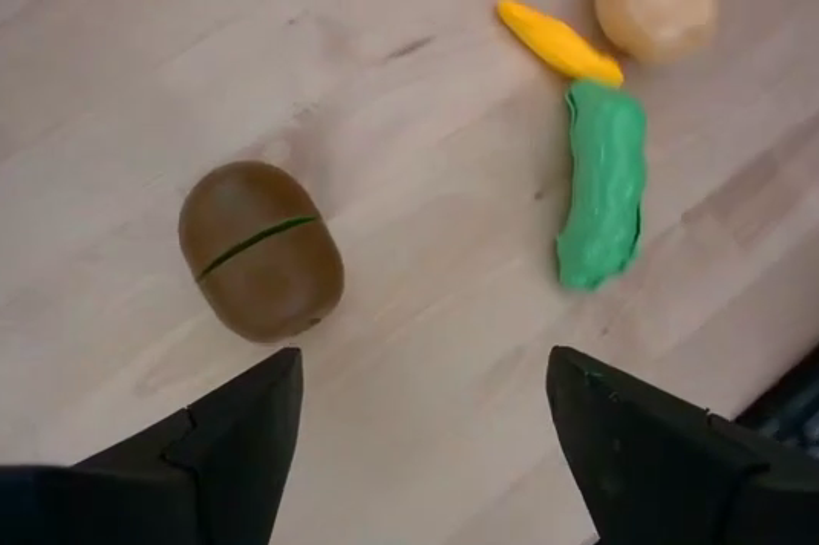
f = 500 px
Turn this photo 90° to the right: does the brown toy kiwi end up below or above the brown fruit at 660,29? Answer: above
Does the left side of the frame lie nearer to the brown toy kiwi than the right side does? Answer: yes
Turning the picture 90 degrees clockwise into portrait, which half would hold the brown fruit at 660,29, the bottom or top? Answer: bottom
